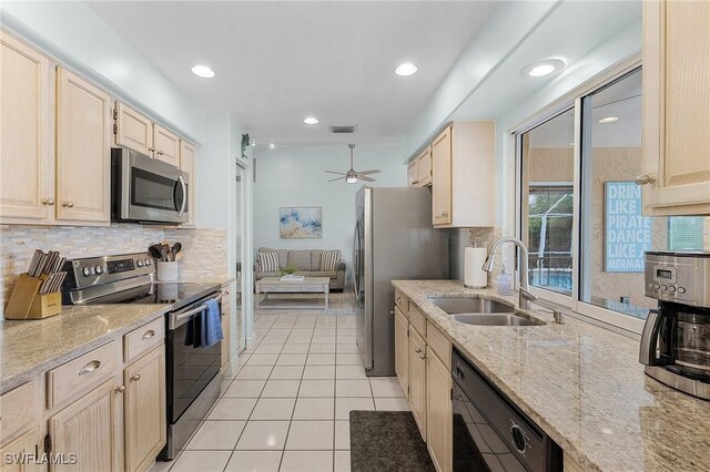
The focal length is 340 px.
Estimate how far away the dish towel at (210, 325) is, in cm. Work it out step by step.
Edge pixels: (211, 299), (212, 346)
Actual size ≈ 32.9 cm
Apparent size = √((212 - 211)² + (346 - 299)²) = 47 px
Distance = focal length × actual size / apparent size = 340 × 32.9 / 47 = 238.0 cm
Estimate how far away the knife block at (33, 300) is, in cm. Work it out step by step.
Edge pixels: (5, 306), (62, 306)
Actual size ≈ 26.4 cm
Apparent size = 62 - 5 = 57 px
Distance = focal length × actual size / apparent size = 340 × 26.4 / 57 = 157.5 cm
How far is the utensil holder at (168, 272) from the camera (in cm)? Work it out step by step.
Edge pixels: (156, 271), (179, 271)
Actual size ≈ 19.1 cm
Apparent size = 179 - 156 = 23 px
Distance = focal length × actual size / apparent size = 340 × 19.1 / 23 = 282.3 cm
